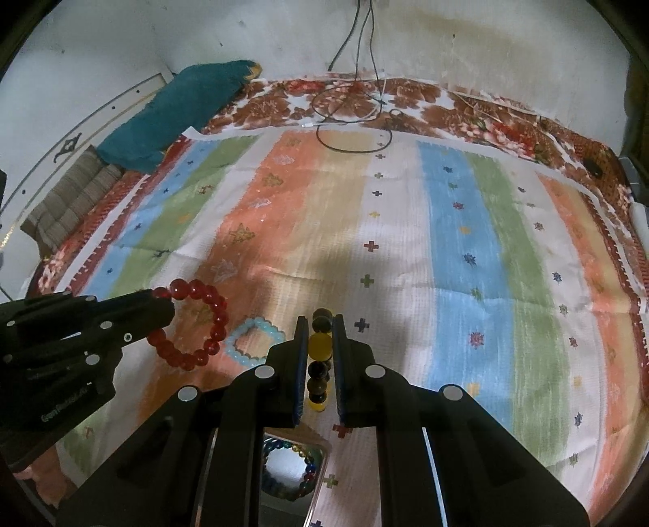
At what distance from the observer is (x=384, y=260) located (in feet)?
1.021

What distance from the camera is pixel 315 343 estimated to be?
4.42 inches

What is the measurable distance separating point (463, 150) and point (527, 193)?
0.182 meters

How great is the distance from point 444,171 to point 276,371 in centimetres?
48.1

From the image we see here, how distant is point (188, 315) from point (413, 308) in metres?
0.273

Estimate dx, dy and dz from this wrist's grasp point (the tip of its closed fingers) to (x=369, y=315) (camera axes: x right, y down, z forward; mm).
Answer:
(50, 18, 141)

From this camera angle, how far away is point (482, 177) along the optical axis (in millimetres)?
414

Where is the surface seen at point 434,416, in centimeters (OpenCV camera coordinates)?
(3.4, 4.6, 6.1)

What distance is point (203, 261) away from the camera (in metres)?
0.329

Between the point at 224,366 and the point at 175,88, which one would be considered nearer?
the point at 224,366

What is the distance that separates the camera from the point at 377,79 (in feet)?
2.129

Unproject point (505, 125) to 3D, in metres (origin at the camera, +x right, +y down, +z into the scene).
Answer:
(0.549, -0.423, 0.514)

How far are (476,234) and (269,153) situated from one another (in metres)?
0.427

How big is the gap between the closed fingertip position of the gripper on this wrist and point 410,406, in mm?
73

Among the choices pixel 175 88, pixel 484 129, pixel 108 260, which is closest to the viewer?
pixel 108 260

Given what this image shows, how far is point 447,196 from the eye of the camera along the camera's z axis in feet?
1.242

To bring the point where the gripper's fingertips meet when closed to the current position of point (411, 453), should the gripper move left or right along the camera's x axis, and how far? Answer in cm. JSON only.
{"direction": "right", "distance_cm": 2.0}

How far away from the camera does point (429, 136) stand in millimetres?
509

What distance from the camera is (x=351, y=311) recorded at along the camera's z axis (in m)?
0.276

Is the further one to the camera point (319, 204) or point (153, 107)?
point (153, 107)

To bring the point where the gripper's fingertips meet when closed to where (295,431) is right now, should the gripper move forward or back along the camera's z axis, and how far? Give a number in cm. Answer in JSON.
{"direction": "forward", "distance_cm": 7.5}

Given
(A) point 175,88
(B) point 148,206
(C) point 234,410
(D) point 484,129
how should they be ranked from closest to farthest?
1. (C) point 234,410
2. (B) point 148,206
3. (D) point 484,129
4. (A) point 175,88

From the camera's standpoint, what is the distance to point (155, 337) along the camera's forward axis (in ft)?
0.401

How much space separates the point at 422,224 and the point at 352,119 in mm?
395

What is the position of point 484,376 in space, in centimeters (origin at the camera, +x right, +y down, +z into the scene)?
(17.6, 12.1, 21.1)

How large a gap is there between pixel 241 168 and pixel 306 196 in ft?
0.586
